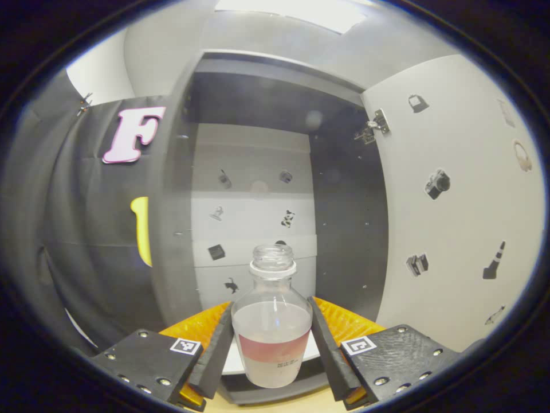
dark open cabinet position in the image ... 255,172
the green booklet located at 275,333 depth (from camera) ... Not in frame.
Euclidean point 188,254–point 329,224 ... 39cm.
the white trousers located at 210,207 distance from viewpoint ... No white trousers visible.
